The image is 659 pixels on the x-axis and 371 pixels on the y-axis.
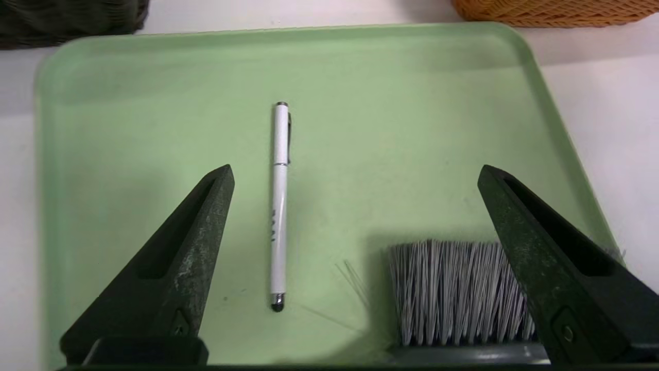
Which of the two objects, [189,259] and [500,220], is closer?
[189,259]

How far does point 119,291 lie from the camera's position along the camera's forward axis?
0.07 m

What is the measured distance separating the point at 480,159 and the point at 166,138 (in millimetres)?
236

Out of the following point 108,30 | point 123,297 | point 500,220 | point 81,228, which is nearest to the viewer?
point 123,297

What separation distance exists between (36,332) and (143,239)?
6.9 centimetres

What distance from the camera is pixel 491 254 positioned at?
0.20 metres

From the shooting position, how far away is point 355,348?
20.8 cm

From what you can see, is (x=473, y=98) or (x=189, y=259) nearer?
(x=189, y=259)

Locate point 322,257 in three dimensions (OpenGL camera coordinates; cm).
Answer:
(-0.3, -4.9, -22.0)

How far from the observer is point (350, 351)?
208 millimetres

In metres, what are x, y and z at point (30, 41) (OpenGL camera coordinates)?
(-0.189, 0.090, -0.210)

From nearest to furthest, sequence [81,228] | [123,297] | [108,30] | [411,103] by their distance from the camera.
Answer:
1. [123,297]
2. [81,228]
3. [108,30]
4. [411,103]

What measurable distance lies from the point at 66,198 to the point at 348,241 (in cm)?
17.6

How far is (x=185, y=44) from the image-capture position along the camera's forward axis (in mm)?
236

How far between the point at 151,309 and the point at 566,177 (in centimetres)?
32.5

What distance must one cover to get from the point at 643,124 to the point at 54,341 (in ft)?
1.66

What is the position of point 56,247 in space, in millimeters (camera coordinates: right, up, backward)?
(-156, -37, -190)

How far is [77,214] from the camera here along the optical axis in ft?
0.64

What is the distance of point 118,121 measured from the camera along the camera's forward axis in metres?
0.21

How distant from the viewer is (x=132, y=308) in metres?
0.07

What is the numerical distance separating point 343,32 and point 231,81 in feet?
0.33

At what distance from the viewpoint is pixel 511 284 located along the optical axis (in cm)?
20.3
